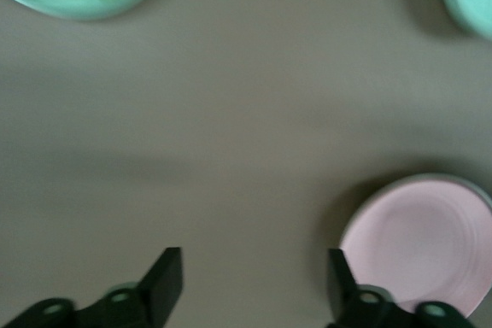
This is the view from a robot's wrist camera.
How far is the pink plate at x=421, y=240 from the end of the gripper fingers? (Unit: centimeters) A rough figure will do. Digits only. 28
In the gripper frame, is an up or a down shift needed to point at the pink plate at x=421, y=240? down
